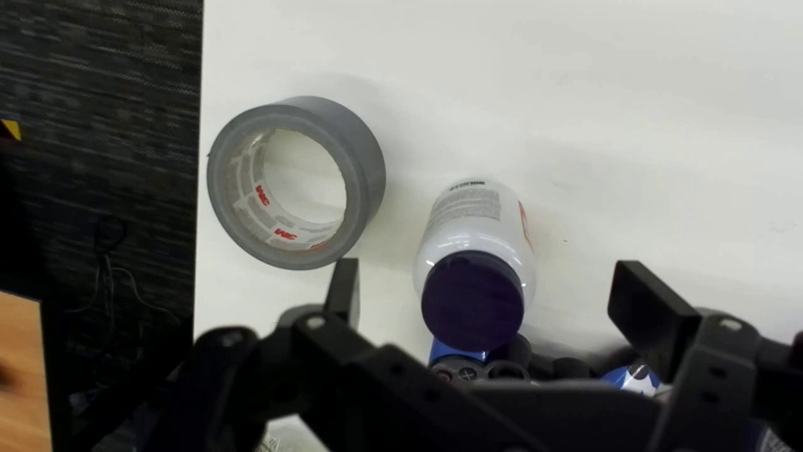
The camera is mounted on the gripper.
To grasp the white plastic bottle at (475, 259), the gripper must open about six centimetres.
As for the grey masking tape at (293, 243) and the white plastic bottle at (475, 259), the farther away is the grey masking tape.
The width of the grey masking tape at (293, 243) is eleven centimetres.
